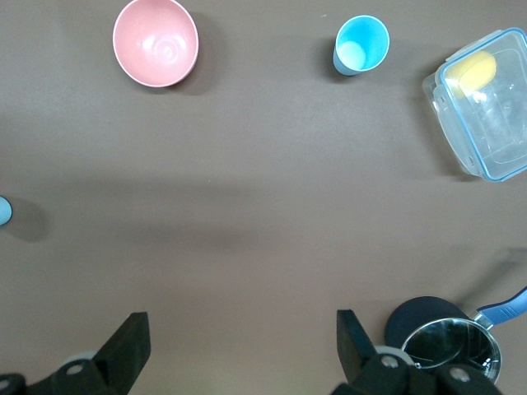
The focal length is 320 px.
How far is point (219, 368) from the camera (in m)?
0.639
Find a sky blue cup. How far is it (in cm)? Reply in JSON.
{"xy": [363, 37], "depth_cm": 49.9}
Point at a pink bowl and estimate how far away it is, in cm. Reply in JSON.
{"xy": [154, 30], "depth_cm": 51.7}
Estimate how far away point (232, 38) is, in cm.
53.3
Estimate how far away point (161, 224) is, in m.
0.591
